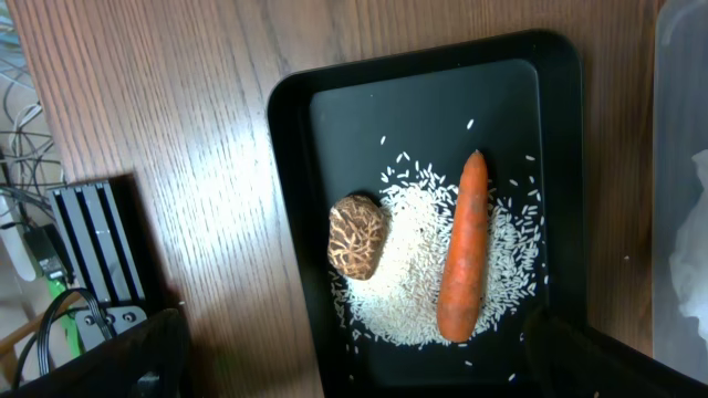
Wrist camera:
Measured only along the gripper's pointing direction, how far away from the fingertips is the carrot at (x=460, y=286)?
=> 127 millimetres
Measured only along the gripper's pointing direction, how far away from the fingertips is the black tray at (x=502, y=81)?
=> 177 millimetres
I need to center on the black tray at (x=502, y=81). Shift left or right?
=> right
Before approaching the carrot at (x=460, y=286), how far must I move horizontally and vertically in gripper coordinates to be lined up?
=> right by 73 millimetres / down by 91 millimetres
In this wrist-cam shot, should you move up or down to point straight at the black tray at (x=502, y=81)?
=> up
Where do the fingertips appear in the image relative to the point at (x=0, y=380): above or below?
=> above
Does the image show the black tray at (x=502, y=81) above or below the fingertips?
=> above
